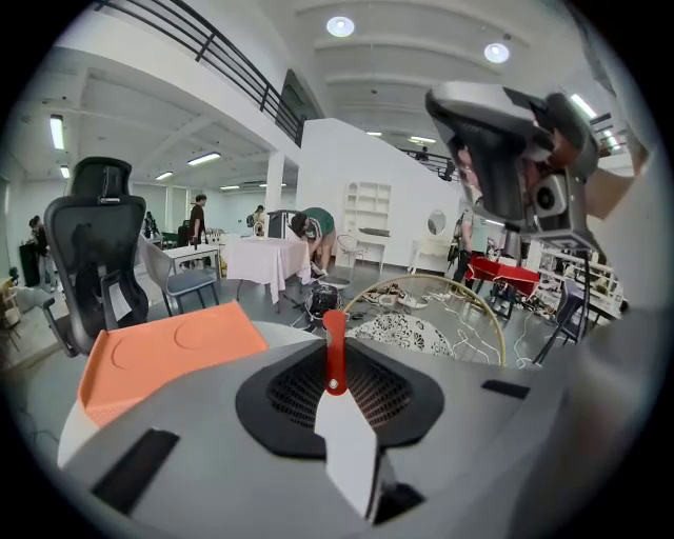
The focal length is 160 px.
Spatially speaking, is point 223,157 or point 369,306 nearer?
point 369,306

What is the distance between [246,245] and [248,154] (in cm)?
349.2

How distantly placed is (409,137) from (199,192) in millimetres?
9511

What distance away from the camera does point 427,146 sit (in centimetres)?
560.0

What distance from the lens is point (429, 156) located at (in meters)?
4.71

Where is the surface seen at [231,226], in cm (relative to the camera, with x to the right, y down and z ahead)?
(-445.7, -164.6, 591.1)

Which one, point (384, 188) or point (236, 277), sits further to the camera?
point (384, 188)

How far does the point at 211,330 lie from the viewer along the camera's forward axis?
0.19 m

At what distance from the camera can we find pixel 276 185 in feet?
9.27

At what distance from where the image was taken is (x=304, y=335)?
31.7 cm

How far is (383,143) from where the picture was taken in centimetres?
320.3

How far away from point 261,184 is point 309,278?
5.33 metres

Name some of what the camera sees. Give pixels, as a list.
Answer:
- orange box (158, 352)
- knife (335, 363)

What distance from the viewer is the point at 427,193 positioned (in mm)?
3355

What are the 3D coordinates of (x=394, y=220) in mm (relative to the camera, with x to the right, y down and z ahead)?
(1370, -1067, 3544)

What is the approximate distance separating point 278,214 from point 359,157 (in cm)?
246.7

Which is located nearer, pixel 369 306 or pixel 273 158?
pixel 369 306

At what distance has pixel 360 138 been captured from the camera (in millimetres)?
3230
